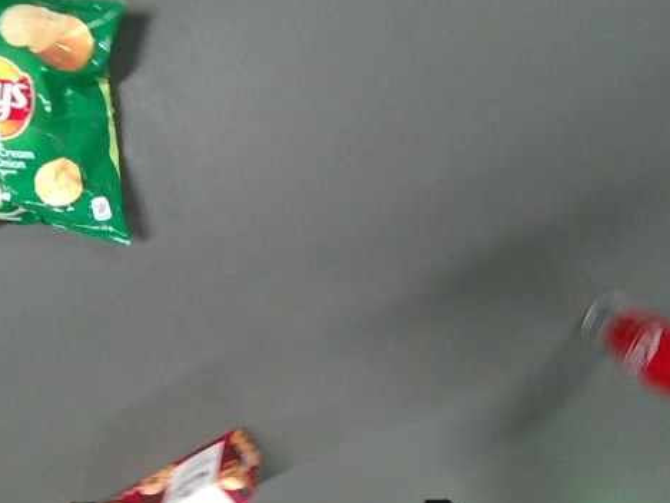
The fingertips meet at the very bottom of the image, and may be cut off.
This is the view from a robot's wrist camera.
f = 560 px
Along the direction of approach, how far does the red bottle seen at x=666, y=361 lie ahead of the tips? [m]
0.263 m along the approach axis.
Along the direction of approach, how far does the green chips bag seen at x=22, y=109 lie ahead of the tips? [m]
0.303 m along the approach axis.
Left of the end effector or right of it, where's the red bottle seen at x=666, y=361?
I'd say right.
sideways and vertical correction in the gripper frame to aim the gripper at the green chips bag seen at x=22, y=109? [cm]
It's 20.2 cm to the left and 17.3 cm up.
